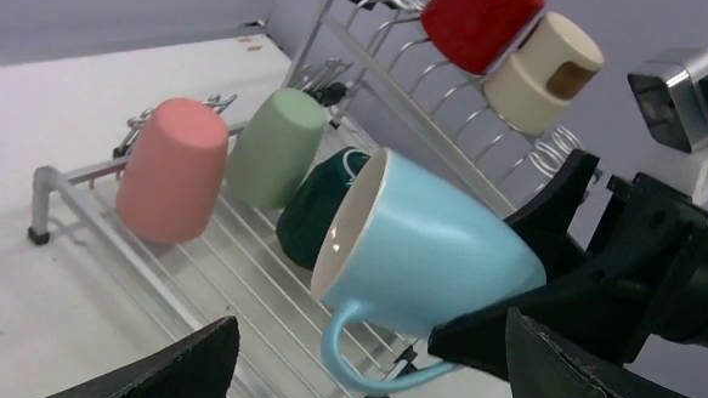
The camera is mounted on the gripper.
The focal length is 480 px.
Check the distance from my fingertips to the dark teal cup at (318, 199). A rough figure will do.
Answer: About 12 inches straight-line.
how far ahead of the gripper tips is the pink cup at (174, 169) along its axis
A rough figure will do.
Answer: Close to 8 inches.
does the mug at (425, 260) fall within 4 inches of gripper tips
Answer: Yes
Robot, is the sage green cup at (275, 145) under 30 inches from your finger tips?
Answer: Yes
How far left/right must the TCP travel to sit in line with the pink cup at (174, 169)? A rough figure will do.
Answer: Close to 6 inches left.
